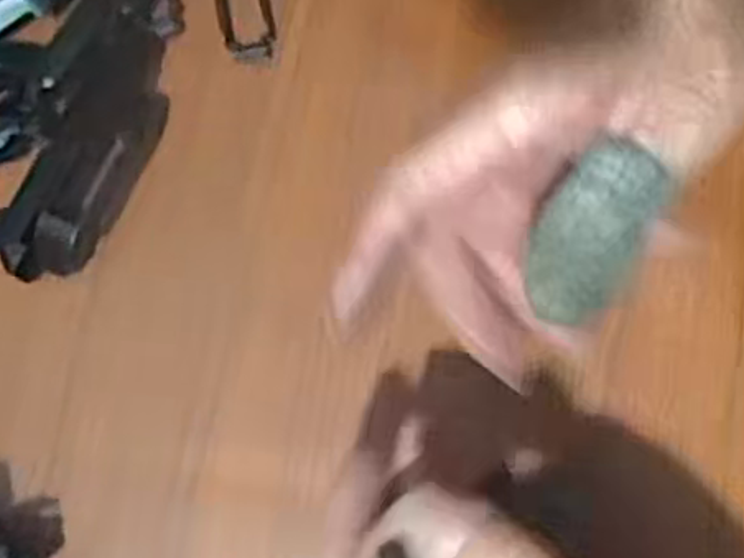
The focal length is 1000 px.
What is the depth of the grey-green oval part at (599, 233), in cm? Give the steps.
Edges: (637, 143), (545, 324)
True size ≈ 4.8 cm
Size in the image = sqrt((637 - 545)^2 + (324 - 143)^2) = 203 px
Depth = focal length * true size / size in the image = 1000 * 4.8 / 203 = 23.6 cm
